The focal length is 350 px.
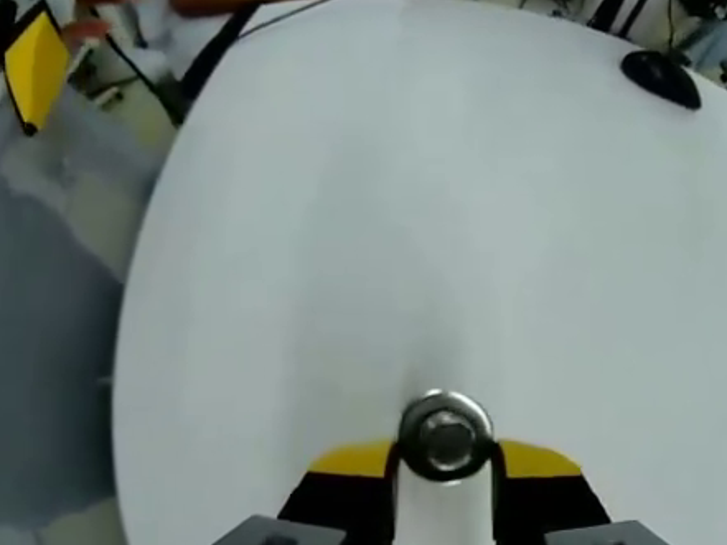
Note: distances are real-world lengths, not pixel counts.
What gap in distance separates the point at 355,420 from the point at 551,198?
0.182 meters

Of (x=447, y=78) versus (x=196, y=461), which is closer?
(x=196, y=461)

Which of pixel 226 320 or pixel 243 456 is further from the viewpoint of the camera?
pixel 226 320

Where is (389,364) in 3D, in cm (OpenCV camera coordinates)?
(1.3, 4.8, 17.9)

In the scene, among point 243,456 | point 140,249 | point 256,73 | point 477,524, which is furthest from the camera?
point 256,73

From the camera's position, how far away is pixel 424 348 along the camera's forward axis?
0.590ft

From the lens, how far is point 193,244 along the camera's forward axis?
8.55 inches

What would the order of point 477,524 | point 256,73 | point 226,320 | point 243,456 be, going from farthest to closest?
1. point 256,73
2. point 226,320
3. point 243,456
4. point 477,524

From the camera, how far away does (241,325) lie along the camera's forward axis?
19.5 centimetres

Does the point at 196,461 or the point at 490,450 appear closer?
the point at 490,450

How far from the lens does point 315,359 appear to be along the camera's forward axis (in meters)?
0.184

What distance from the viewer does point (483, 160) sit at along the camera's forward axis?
0.215 m

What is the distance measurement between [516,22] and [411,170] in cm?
24.1

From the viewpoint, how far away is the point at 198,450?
174 mm

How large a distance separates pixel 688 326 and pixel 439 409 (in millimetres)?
196

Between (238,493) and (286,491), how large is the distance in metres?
0.031

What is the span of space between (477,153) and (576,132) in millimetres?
90

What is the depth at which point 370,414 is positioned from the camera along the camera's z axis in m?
0.172

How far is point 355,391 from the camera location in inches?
6.94

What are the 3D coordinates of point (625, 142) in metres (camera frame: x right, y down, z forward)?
(0.207, -0.113, 0.213)

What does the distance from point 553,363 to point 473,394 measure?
0.049 meters

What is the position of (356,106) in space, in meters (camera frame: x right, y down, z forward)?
(-0.009, -0.124, 0.241)

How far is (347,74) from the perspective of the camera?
0.838ft
